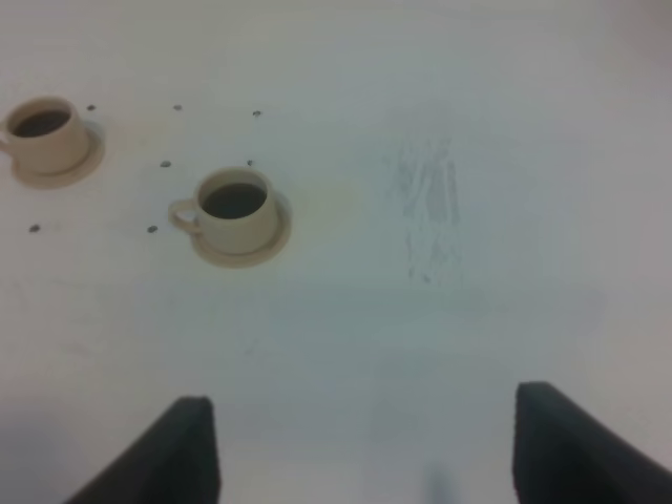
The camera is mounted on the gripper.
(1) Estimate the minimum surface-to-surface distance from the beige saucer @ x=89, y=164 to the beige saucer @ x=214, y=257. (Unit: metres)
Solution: 0.123
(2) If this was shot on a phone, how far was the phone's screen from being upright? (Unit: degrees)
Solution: 49
